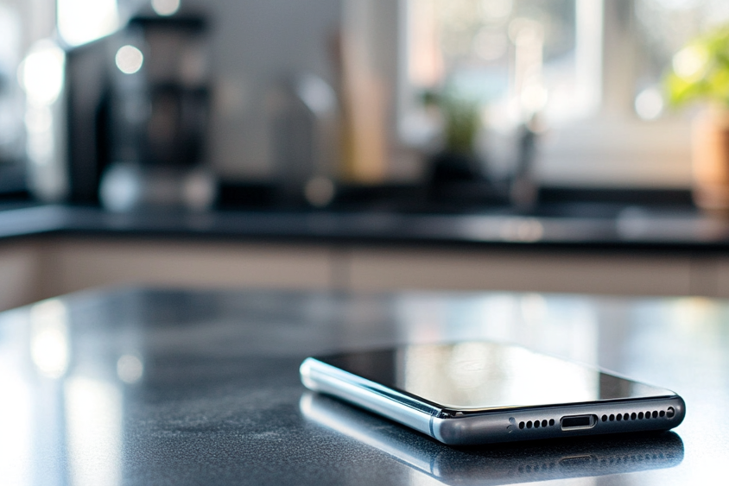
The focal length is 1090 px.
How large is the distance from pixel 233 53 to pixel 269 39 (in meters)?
0.11

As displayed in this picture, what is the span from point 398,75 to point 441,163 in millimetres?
254

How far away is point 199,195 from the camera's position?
2530mm

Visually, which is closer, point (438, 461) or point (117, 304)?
point (438, 461)

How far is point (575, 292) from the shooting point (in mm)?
1960

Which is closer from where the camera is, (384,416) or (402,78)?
(384,416)

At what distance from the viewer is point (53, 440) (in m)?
0.61

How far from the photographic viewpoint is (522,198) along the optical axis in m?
2.56

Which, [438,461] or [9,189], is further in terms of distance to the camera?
[9,189]

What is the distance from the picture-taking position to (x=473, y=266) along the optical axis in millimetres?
2008

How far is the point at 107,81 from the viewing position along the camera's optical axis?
8.78ft

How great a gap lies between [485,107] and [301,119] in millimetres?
477

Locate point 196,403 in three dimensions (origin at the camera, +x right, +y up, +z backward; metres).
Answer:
(-0.11, -0.10, -0.70)

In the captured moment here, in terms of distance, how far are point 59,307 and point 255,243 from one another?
1036 mm

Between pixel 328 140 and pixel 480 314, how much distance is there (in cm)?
163

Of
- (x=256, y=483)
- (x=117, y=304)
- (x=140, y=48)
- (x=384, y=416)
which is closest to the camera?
(x=256, y=483)

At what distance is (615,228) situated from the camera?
2.11 meters

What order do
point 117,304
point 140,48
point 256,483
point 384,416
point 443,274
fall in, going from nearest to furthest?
point 256,483 < point 384,416 < point 117,304 < point 443,274 < point 140,48

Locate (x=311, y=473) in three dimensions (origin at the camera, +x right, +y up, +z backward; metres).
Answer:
(-0.03, -0.12, -0.54)

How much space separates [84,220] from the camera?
7.62ft

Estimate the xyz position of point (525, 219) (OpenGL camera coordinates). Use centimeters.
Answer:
(35, 5, -237)

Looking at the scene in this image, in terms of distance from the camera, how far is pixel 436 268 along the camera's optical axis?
2036mm

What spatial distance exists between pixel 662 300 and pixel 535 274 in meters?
0.78
